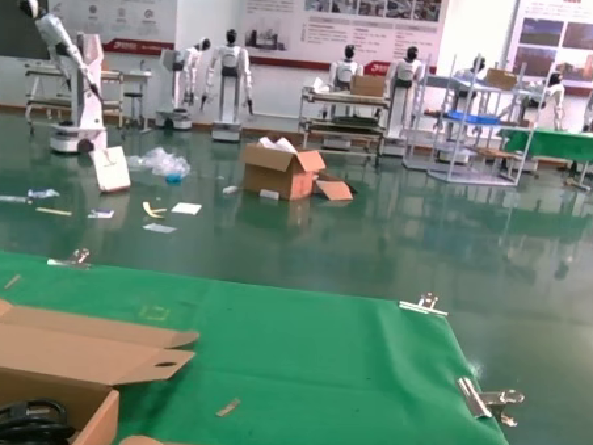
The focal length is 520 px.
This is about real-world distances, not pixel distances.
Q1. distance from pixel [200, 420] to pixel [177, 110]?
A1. 6.69 m

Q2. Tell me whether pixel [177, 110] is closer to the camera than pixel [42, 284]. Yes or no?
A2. No

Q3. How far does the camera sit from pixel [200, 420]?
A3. 0.51 m

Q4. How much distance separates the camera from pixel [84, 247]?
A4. 3.06 m

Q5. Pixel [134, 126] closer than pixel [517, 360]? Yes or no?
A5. No

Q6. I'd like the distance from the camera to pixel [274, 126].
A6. 6.89 m

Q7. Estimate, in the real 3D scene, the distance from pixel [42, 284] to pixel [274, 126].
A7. 6.27 m

